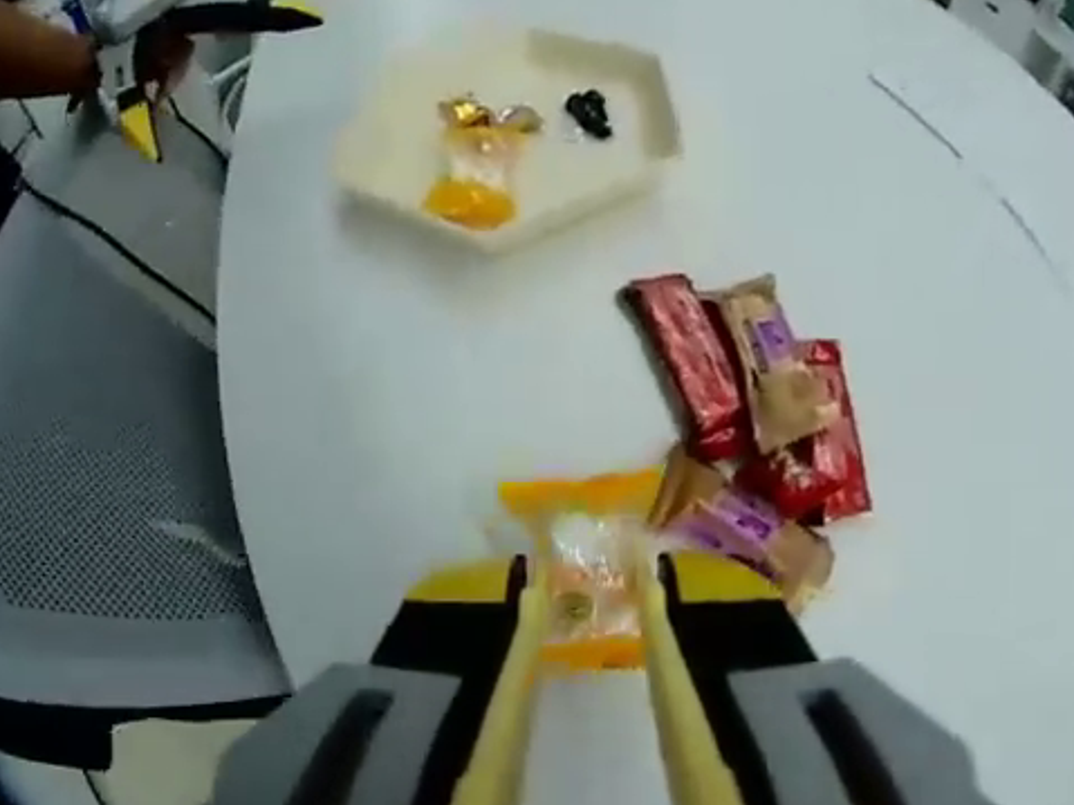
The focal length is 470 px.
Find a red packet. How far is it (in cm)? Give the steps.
Pixel: (662, 303)
Endpoints: (670, 376), (725, 350)
Size in pixels = √((725 - 670)² + (376 - 350)²) = 61 px
Real size ≈ 2.7 cm
Distance = focal length × real size / size in pixels = 470 × 2.7 / 61 = 20.8 cm
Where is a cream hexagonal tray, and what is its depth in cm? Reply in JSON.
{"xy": [572, 176], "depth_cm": 25.7}
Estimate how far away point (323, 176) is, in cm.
27.3
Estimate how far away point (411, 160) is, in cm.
26.7
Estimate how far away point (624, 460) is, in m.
0.189
